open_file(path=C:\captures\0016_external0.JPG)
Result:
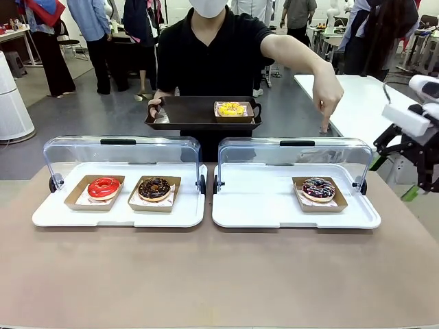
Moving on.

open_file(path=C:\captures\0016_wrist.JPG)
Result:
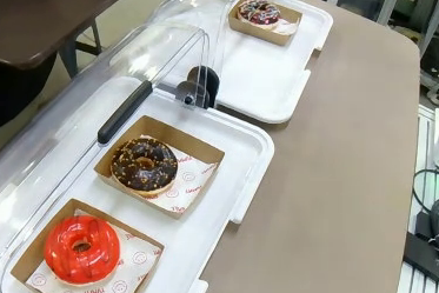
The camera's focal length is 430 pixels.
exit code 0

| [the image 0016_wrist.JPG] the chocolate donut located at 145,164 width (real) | 9.3 centimetres |
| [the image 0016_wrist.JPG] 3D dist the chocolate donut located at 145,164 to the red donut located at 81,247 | 15.5 centimetres |
